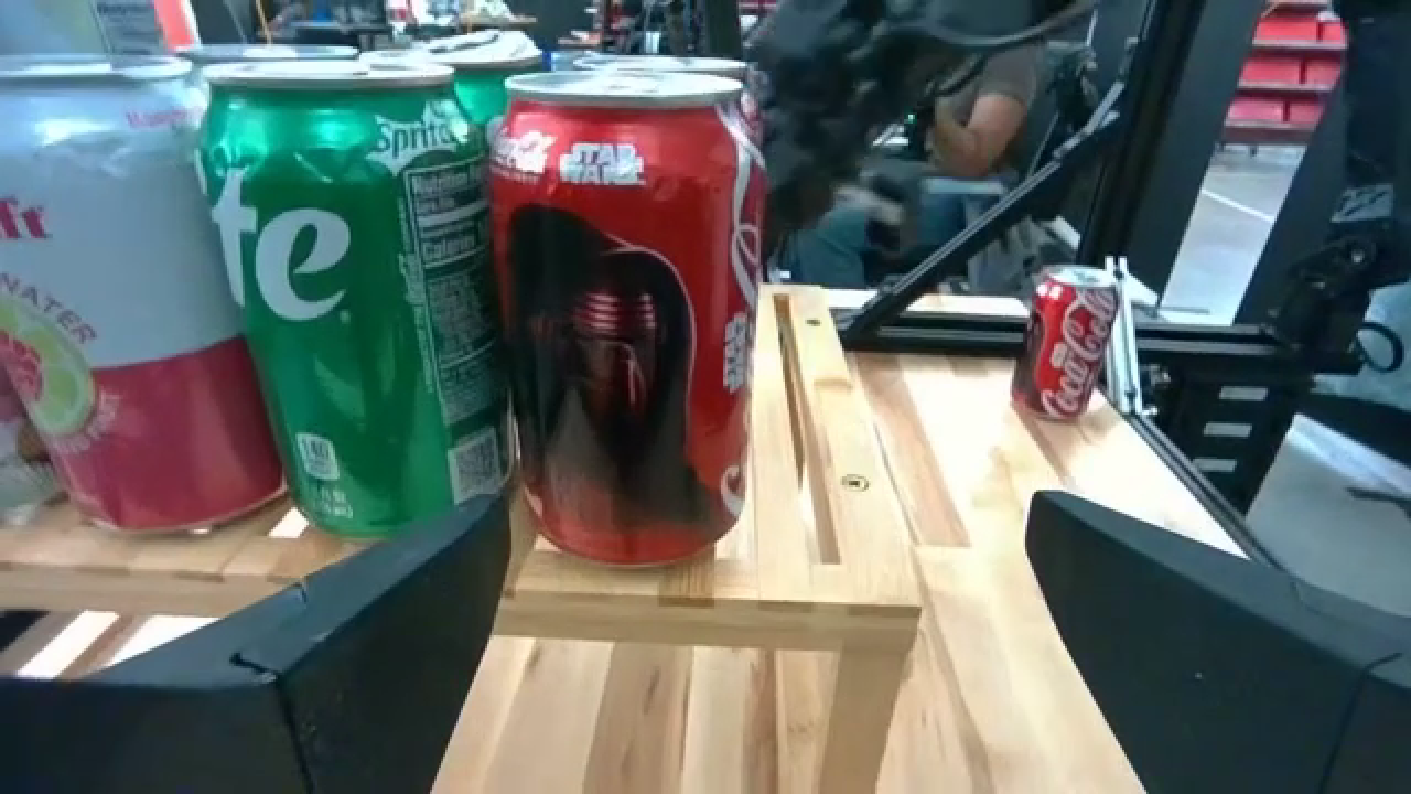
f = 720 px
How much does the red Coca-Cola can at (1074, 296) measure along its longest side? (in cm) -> Roughly 12.9 centimeters
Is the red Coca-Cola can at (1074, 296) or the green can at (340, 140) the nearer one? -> The green can
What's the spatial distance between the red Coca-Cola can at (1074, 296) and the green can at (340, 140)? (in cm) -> Roughly 56.4 centimeters
